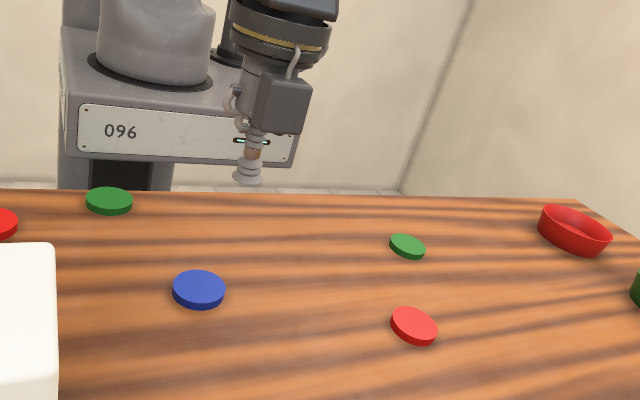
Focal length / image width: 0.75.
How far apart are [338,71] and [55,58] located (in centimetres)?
109.9

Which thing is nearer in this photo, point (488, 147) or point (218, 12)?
point (218, 12)

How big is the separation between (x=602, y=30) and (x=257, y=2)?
1.828 metres

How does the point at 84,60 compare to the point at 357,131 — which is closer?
the point at 84,60

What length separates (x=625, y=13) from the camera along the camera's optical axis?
65.10 inches

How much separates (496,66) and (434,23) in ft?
1.149

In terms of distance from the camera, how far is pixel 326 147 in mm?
2320

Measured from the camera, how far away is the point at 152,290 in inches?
15.80

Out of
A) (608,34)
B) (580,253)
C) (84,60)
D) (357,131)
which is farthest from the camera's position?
(357,131)

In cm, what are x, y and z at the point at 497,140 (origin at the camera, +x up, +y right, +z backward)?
(26.0, 77.5, -210.8)

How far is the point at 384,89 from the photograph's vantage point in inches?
90.16

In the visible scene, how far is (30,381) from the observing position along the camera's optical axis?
0.188m

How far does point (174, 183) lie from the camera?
6.783 feet

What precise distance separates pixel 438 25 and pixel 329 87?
0.596m

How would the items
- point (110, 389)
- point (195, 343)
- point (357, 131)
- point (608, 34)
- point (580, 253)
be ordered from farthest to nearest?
point (357, 131)
point (608, 34)
point (580, 253)
point (195, 343)
point (110, 389)

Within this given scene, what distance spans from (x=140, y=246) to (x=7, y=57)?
1.493 metres

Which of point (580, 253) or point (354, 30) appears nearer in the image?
point (580, 253)

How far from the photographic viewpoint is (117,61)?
58.6cm

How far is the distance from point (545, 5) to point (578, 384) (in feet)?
6.113

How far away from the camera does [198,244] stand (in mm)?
475

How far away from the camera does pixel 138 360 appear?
0.337 meters

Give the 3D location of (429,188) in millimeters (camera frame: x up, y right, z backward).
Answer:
(59, 560, -2470)

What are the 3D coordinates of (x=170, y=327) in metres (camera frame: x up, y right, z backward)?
(-0.098, -0.115, -0.372)
